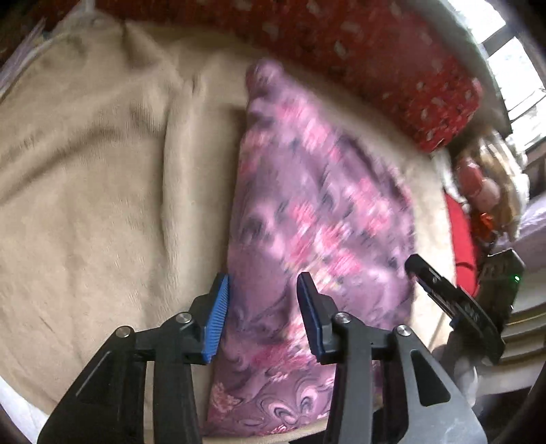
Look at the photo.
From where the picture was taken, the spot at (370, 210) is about 18 centimetres away.
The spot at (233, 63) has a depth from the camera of 21 centimetres.
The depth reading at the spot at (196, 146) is 15 centimetres.
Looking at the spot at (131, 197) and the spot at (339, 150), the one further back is the spot at (339, 150).
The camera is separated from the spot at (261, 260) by 12 centimetres.
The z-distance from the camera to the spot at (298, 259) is 13 centimetres.
